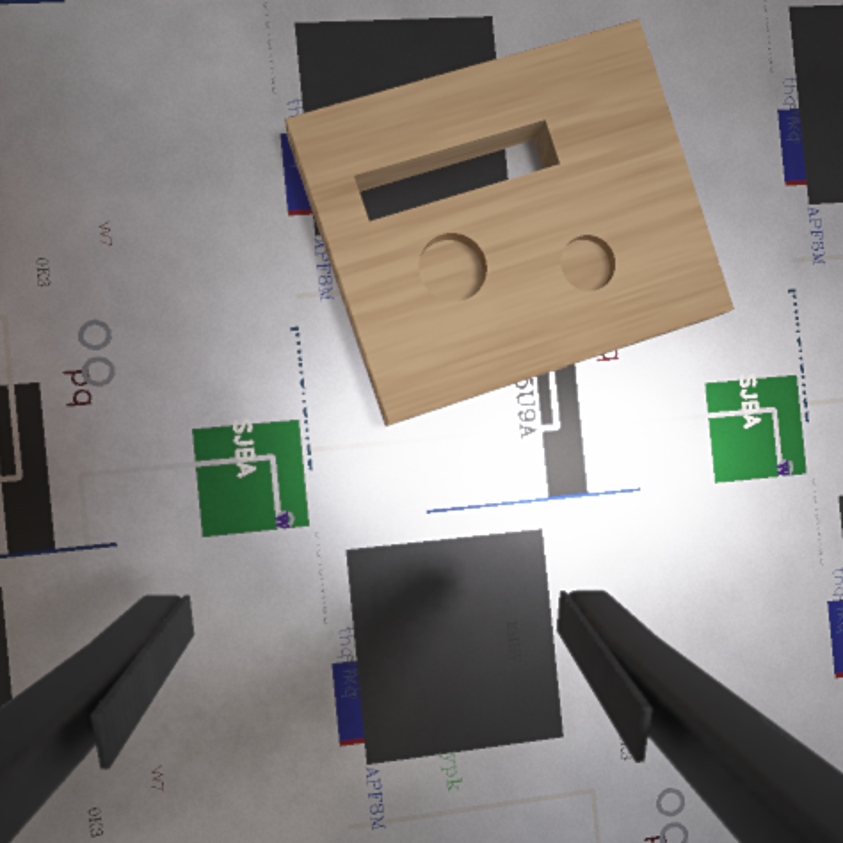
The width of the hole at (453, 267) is 2 cm.
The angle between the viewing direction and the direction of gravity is 10°.
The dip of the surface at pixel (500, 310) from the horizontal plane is 0°.
